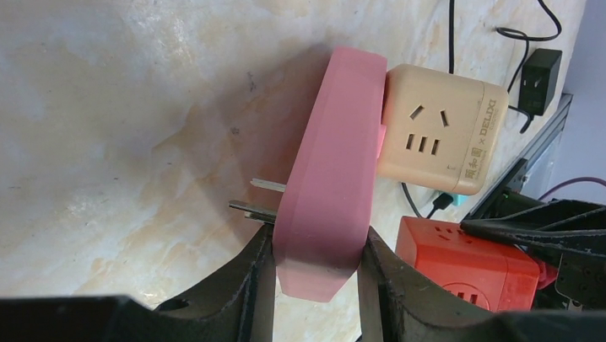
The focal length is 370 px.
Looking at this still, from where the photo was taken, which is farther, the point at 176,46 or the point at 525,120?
the point at 525,120

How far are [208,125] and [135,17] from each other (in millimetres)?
54

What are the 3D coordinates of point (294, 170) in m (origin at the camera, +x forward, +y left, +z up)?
(0.134, 0.003, 0.000)

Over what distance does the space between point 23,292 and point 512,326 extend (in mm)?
176

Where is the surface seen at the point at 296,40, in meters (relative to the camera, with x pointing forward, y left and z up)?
(0.196, 0.003, 0.069)

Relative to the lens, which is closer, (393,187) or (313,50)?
(313,50)

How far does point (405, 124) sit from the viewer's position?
0.572ft

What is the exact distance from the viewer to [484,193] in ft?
1.703

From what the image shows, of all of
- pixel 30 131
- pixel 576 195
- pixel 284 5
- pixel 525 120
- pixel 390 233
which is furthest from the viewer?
pixel 576 195

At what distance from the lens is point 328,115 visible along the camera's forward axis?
6.04 inches

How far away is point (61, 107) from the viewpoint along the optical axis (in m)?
0.134

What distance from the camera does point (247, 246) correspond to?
0.113 metres

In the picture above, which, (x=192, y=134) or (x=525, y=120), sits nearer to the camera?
(x=192, y=134)

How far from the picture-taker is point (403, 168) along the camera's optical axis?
0.178 m

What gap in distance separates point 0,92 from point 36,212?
45mm

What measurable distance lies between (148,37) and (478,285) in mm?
181

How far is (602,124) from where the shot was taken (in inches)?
26.19

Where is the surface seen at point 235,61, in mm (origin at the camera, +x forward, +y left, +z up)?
(176, 32, 52)

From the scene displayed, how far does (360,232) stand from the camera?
11.9cm

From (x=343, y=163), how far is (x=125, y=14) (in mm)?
98

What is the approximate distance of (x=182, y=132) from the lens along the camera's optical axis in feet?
0.557

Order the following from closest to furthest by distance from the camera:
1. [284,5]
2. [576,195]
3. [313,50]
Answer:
[284,5]
[313,50]
[576,195]
